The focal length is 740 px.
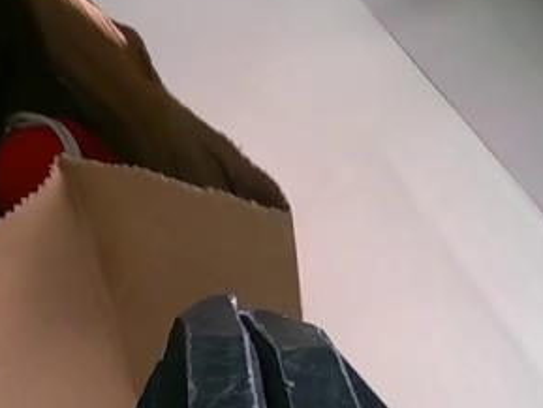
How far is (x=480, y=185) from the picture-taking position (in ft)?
1.20

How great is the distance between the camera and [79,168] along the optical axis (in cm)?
15.6

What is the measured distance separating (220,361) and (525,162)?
0.34 metres

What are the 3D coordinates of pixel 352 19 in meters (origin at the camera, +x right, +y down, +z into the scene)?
(0.046, -0.106, 0.441)

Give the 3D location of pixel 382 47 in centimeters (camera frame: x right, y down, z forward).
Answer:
(6.1, -8.6, 42.7)

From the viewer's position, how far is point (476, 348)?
309 millimetres

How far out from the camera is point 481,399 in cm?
29.4

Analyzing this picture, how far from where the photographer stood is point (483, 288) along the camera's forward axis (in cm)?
32.8

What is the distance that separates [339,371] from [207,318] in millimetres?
16

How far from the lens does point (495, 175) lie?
14.62 inches

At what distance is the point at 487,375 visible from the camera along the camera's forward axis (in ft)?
0.99

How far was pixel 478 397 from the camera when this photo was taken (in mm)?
294

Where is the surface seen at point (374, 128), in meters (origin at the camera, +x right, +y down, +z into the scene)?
(0.051, -0.037, 0.385)

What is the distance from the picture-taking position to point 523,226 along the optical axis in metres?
0.35

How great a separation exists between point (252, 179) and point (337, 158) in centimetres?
21.3
